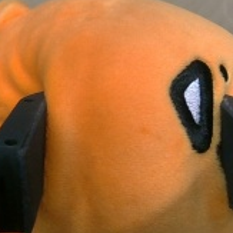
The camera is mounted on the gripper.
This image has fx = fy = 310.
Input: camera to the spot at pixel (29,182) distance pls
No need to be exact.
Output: 7 cm
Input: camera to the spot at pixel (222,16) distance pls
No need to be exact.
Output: 26 cm
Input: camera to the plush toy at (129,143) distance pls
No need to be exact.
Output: 9 cm
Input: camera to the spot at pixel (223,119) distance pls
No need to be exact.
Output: 9 cm
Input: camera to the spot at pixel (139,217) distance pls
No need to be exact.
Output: 9 cm
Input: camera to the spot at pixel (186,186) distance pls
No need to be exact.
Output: 9 cm
